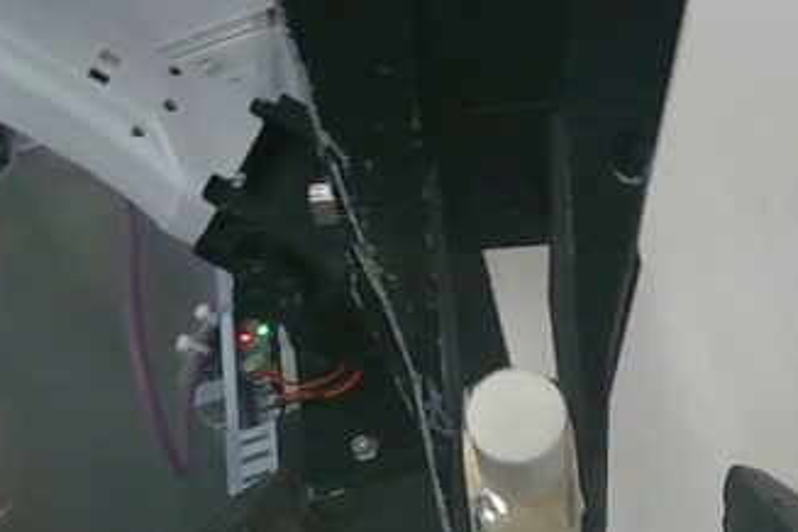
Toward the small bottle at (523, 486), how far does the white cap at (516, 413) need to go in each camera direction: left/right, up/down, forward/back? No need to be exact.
right by 1 mm, down by 12 mm, forward by 10 mm

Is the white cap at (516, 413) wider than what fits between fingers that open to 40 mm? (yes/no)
no

